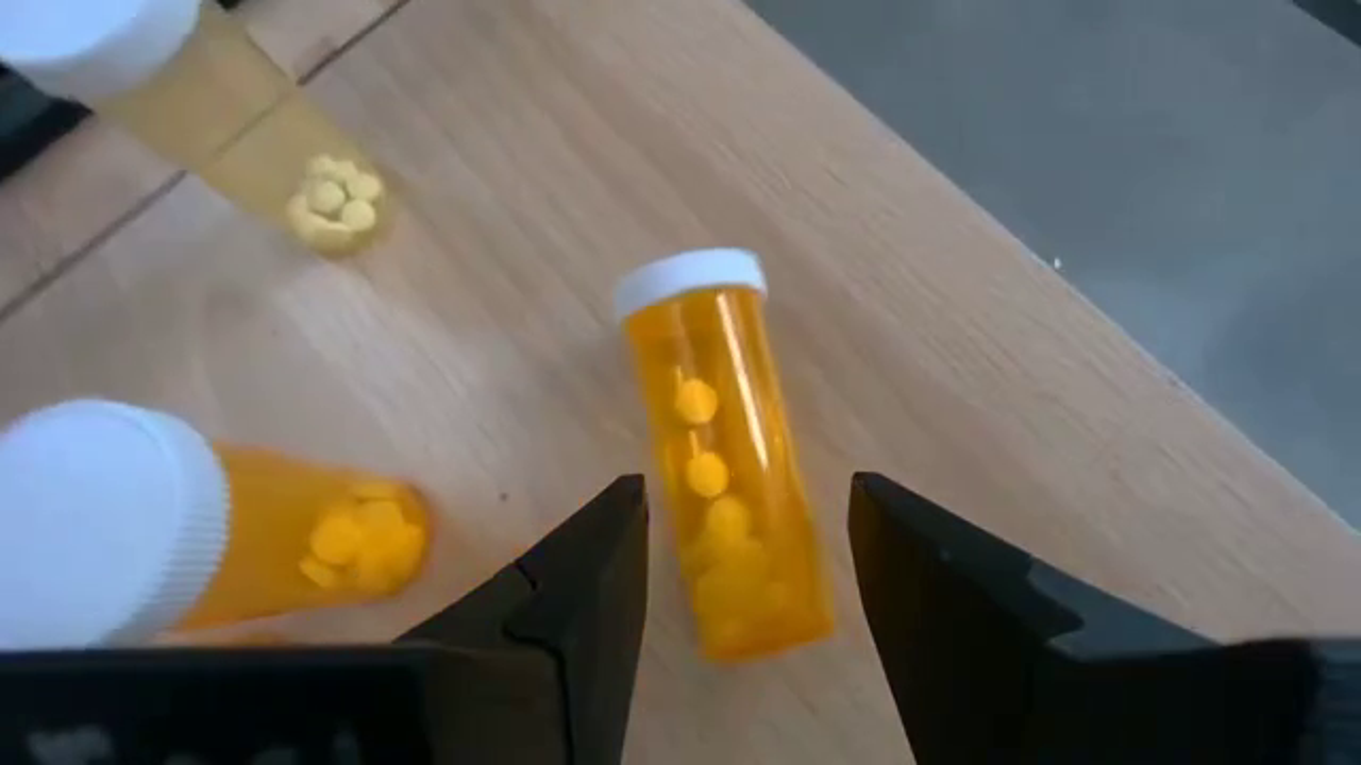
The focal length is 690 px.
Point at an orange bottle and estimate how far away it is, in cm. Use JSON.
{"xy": [719, 451], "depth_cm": 10.8}
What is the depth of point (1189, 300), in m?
1.040
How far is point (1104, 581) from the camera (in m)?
0.118
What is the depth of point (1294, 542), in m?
0.119
